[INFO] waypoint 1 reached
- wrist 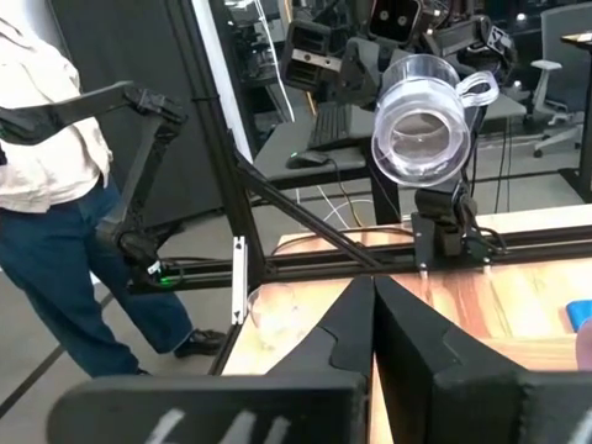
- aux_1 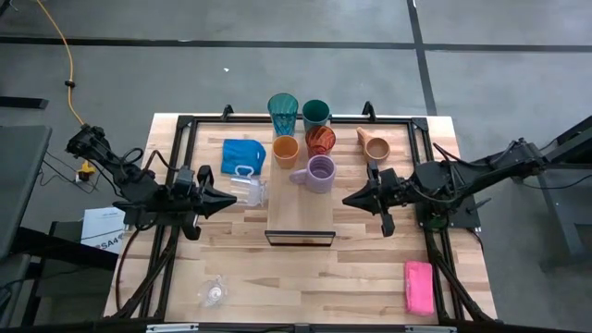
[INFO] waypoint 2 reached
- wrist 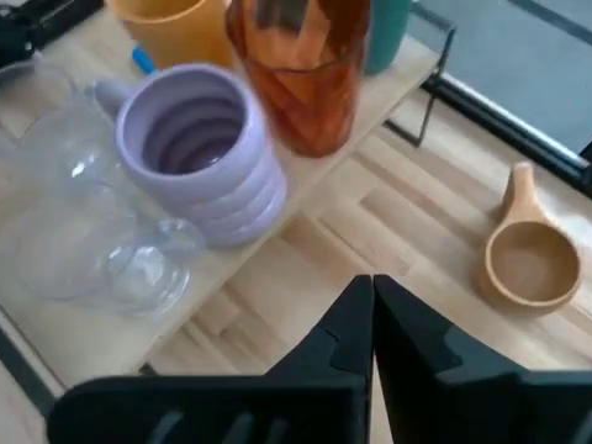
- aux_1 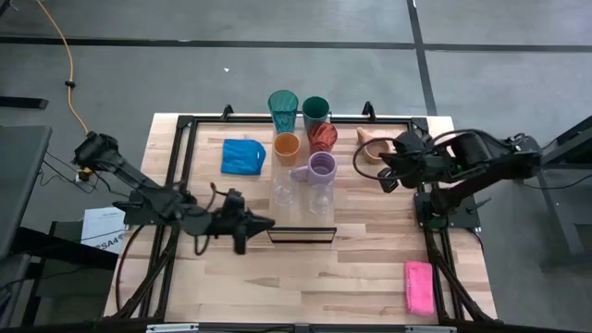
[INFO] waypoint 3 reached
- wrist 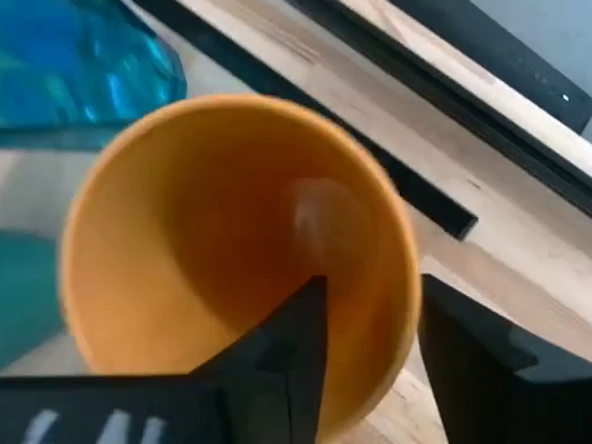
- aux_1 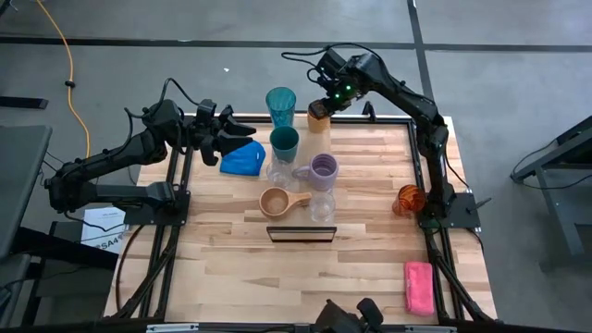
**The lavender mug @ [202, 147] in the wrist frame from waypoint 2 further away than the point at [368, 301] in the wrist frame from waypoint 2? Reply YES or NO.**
YES

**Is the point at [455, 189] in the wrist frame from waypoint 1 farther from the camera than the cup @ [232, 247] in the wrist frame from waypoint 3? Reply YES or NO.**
YES

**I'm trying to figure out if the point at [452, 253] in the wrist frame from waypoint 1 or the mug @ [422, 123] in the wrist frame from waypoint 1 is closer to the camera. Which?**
the mug @ [422, 123] in the wrist frame from waypoint 1

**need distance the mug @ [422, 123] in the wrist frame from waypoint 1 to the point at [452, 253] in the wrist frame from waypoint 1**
44.0 cm

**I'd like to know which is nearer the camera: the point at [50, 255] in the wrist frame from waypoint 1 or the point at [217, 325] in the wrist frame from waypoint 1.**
the point at [50, 255] in the wrist frame from waypoint 1

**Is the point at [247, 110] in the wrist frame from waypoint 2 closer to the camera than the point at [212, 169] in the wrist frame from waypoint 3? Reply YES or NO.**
NO

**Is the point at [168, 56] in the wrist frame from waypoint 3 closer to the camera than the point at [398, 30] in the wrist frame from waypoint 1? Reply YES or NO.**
YES

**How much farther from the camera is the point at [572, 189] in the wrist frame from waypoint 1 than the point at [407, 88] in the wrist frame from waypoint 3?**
212.1 cm

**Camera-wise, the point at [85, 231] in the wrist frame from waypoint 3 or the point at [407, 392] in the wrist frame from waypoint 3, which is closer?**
the point at [85, 231] in the wrist frame from waypoint 3

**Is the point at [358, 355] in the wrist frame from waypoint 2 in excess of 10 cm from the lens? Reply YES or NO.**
NO

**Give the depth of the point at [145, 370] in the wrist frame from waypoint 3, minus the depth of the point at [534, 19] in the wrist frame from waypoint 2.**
-153.4 cm

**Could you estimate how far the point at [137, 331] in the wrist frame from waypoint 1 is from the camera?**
210.7 cm

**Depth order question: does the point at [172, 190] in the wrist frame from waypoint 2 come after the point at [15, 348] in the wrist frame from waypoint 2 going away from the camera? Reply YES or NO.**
NO

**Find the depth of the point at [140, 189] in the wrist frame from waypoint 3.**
10.5 cm

